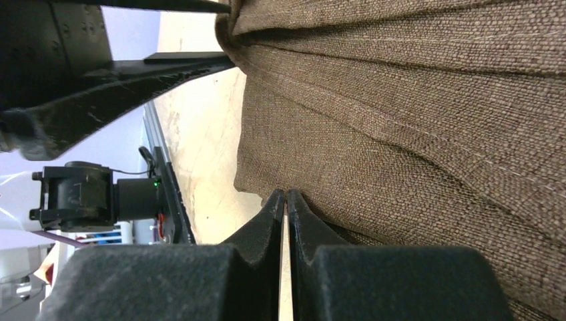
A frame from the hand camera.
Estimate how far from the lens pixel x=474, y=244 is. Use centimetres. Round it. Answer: The estimated depth of pixel x=474, y=244 from the camera is 8 cm.
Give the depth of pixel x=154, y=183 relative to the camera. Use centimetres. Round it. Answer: Relative to the camera, pixel x=154, y=183 sits at a depth of 43 cm.
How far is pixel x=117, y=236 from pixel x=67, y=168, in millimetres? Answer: The vector from pixel x=117, y=236 to pixel x=67, y=168 has a length of 376 mm.
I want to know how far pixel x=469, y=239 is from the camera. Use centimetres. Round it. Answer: Pixel x=469, y=239 is at a depth of 8 cm.
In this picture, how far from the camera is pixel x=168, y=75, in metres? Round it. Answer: The camera sees pixel x=168, y=75 at a depth of 0.15 m.
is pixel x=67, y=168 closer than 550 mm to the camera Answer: yes
